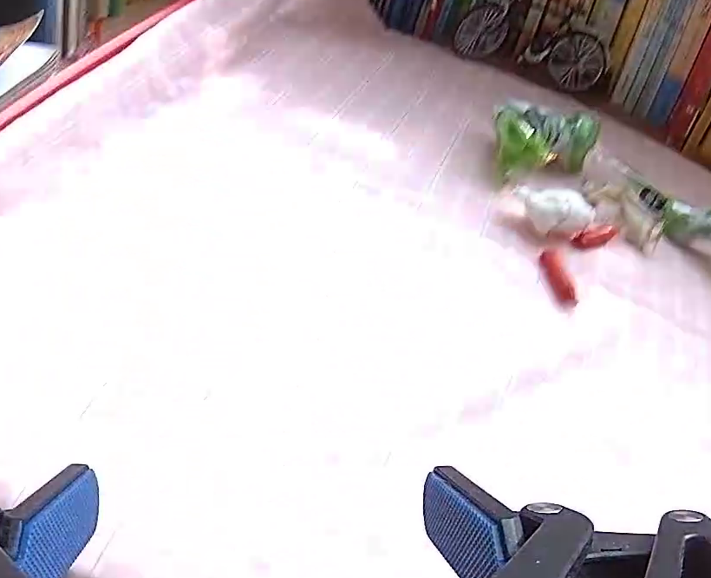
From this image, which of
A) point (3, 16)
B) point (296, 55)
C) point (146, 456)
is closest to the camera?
point (146, 456)

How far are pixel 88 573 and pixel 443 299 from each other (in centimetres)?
24.2

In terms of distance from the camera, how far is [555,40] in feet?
2.050

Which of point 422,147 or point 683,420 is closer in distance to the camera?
point 683,420

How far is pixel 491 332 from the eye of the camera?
1.202 feet

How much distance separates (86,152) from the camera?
0.376 m

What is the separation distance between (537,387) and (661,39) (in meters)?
0.466

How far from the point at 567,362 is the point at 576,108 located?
35.1 cm

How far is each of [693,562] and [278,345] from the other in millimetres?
258

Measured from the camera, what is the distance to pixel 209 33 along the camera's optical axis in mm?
483

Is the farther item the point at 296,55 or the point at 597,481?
the point at 296,55

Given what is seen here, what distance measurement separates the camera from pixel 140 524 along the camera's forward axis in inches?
9.69

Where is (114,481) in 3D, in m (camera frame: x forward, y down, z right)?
(0.256, 0.083, -0.102)

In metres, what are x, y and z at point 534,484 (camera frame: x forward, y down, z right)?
(0.305, 0.095, 0.091)

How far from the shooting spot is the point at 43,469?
0.822 feet

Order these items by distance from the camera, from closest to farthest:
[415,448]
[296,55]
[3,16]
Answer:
1. [415,448]
2. [3,16]
3. [296,55]

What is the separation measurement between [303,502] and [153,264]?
0.157 m

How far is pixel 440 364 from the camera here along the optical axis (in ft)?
1.122

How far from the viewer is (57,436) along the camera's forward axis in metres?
0.263

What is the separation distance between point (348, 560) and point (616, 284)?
27.6 centimetres

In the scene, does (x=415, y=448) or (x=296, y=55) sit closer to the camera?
(x=415, y=448)

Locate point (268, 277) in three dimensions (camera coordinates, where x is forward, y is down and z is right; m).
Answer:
(0.357, -0.007, -0.048)

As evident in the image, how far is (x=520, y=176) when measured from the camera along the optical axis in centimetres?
48.9
